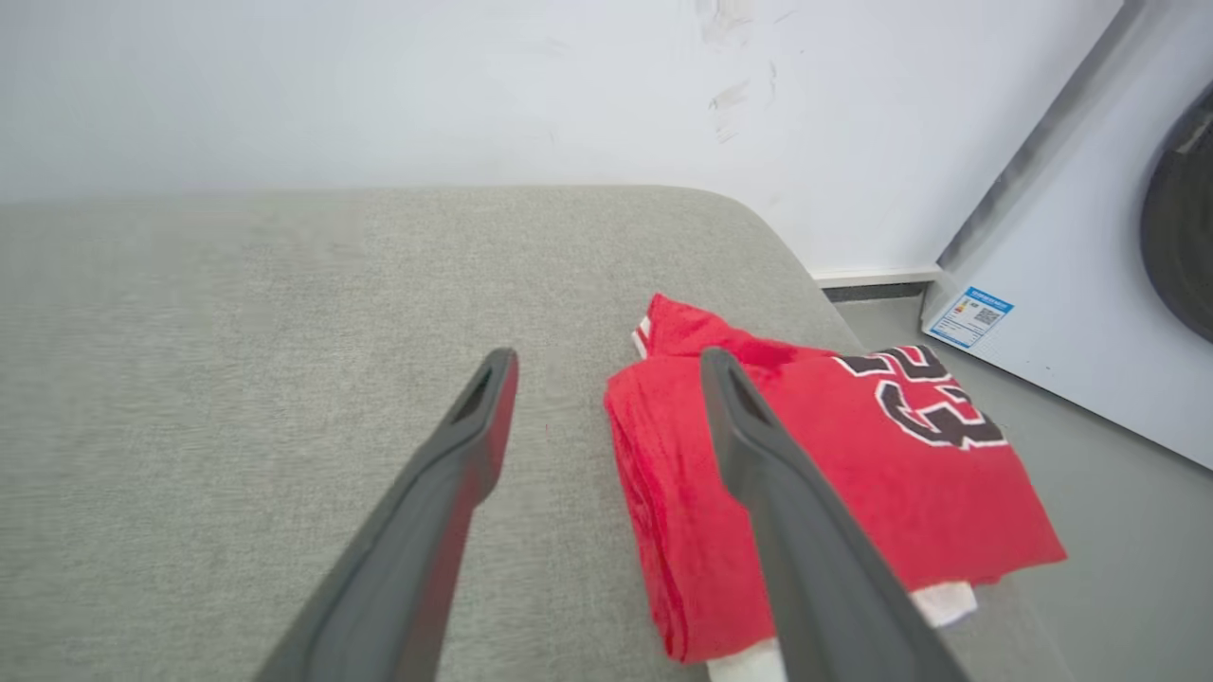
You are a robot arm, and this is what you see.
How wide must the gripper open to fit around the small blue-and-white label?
approx. 10.5 centimeters
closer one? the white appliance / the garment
the garment
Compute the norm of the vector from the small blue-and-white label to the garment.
approx. 75.4 centimeters
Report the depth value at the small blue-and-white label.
approx. 76.5 centimeters
